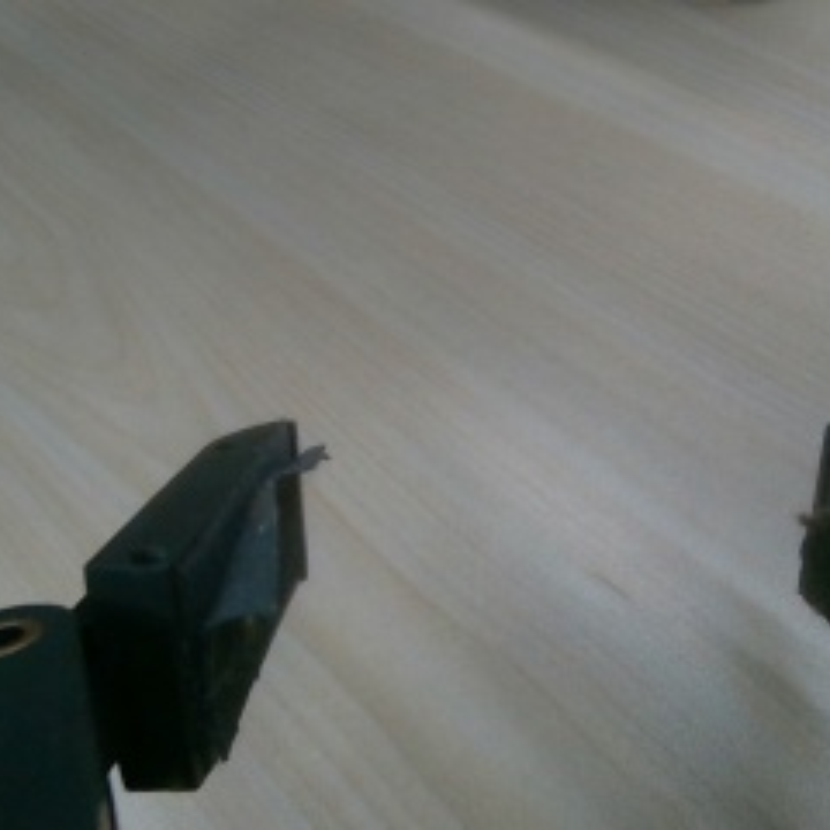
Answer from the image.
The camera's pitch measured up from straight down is 33°.
